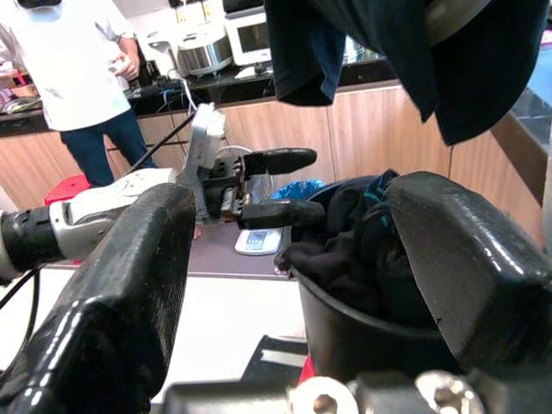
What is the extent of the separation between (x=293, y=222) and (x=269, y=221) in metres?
0.025

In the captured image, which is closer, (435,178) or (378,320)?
(435,178)

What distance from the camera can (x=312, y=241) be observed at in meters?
0.446

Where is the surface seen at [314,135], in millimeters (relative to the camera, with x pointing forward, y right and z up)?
(1362, 154, 261)

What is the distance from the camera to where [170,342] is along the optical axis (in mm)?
70

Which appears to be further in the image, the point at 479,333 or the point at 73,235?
the point at 73,235

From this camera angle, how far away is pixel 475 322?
2.57 inches

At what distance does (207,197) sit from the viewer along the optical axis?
30.3cm

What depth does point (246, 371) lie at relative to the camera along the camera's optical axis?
1.112m

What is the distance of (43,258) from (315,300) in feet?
0.810

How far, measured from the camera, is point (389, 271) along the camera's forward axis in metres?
0.333

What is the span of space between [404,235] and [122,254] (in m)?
0.069

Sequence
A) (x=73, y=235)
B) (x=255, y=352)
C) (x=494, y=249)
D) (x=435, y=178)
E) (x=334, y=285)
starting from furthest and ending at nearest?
(x=255, y=352) → (x=334, y=285) → (x=73, y=235) → (x=435, y=178) → (x=494, y=249)

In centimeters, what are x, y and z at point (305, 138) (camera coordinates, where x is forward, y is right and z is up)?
(137.9, 12.2, 25.4)

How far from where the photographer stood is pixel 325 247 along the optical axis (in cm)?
39.5

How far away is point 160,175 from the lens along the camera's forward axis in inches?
11.84

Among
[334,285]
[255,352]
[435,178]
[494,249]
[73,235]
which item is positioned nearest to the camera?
[494,249]

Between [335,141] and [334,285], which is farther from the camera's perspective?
[335,141]

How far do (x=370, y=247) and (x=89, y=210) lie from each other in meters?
0.258

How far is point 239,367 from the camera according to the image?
113.7 centimetres

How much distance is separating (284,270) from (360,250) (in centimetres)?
8.8

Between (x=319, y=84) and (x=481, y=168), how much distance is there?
684 millimetres

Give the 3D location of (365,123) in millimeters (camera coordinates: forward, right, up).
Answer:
(1258, 327, 285)
